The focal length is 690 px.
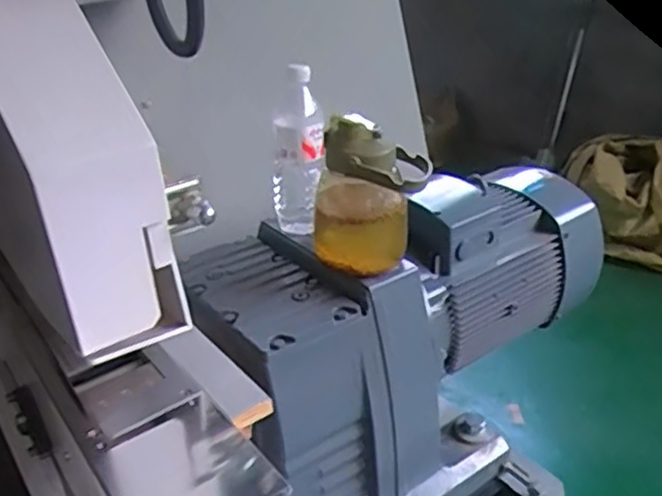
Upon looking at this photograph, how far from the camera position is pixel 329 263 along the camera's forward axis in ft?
2.834

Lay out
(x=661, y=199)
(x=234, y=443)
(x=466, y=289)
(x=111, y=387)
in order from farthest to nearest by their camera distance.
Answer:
(x=661, y=199)
(x=466, y=289)
(x=234, y=443)
(x=111, y=387)

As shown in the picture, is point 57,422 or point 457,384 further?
point 457,384

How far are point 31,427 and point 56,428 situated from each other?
41 millimetres

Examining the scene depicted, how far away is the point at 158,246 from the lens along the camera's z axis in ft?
2.284

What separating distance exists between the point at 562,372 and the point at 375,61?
1.192 meters

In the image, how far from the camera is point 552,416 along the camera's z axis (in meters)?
1.990

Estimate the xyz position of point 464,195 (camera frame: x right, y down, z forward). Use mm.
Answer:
(222, -88, 1147)

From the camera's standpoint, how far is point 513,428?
200.2cm

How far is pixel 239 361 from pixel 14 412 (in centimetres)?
50.8

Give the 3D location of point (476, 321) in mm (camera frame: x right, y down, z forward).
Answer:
(213, 107, 1006)

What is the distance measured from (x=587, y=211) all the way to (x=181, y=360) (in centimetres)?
72.2

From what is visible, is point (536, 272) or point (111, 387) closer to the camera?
point (111, 387)

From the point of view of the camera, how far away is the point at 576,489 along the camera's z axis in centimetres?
167.5

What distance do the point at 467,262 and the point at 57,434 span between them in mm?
685

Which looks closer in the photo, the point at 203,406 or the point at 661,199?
the point at 203,406

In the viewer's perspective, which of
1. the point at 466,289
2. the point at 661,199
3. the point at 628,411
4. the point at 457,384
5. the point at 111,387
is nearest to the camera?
the point at 111,387

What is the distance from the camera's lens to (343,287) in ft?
2.852

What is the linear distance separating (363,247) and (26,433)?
639 millimetres

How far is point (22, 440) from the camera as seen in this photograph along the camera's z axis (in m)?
1.085

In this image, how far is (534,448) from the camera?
6.471 feet

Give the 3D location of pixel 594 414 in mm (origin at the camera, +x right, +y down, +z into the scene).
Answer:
(724, 459, 1896)

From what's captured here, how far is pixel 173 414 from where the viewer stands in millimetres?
766
